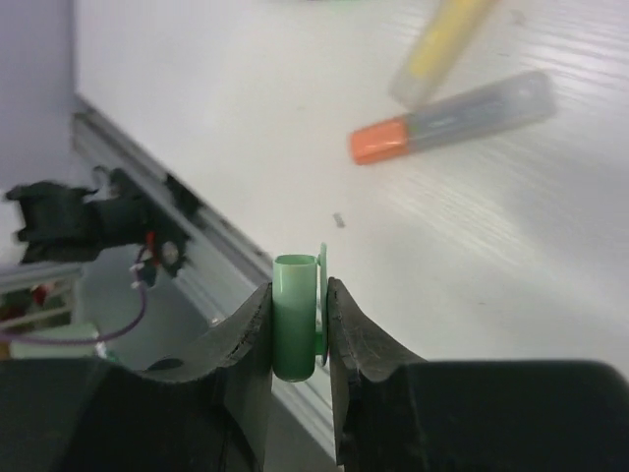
[INFO] gripper opening for the peach cap: 23 millimeters
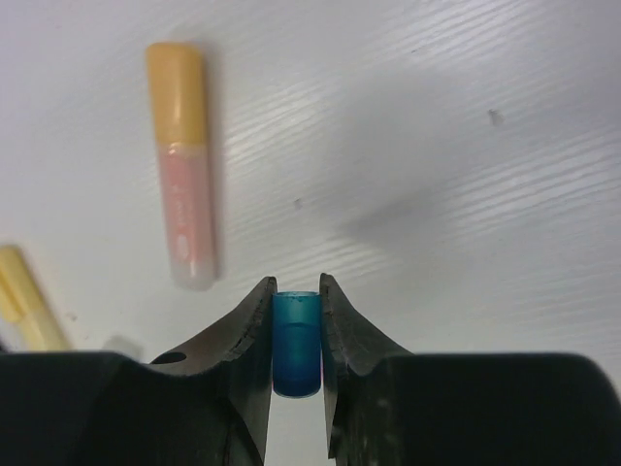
[INFO] gripper opening for the pink highlighter: 21 millimeters
